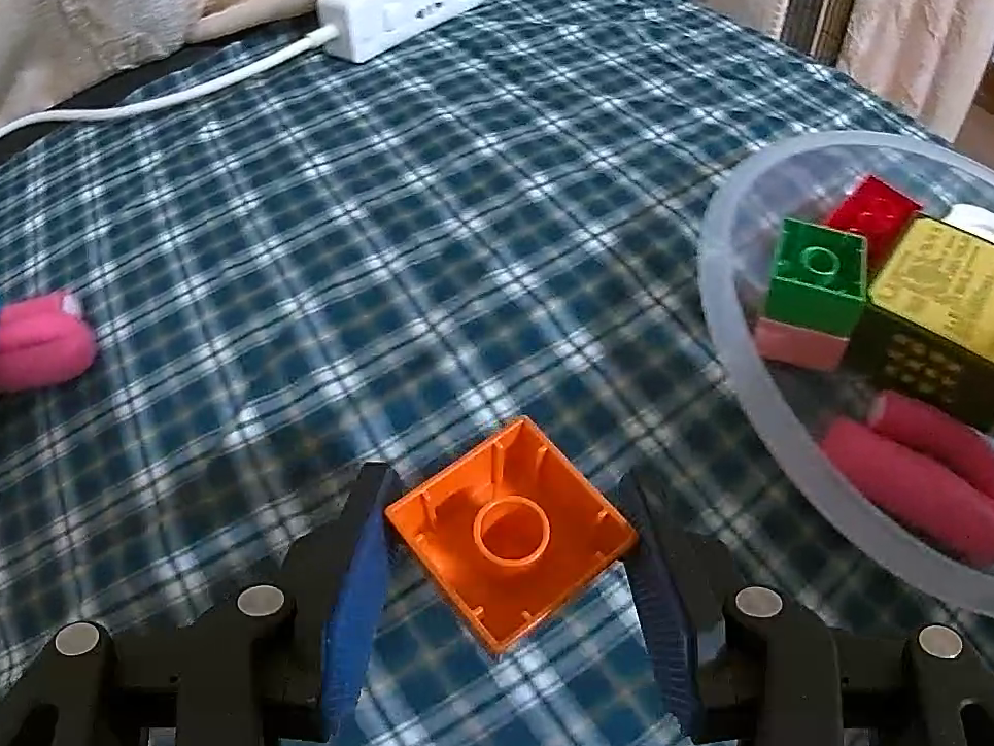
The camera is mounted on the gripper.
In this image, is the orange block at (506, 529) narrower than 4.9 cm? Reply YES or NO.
YES

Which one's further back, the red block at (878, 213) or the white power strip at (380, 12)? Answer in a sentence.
The white power strip, it's more distant.

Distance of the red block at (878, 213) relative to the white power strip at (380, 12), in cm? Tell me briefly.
Looks like 29.8 cm.

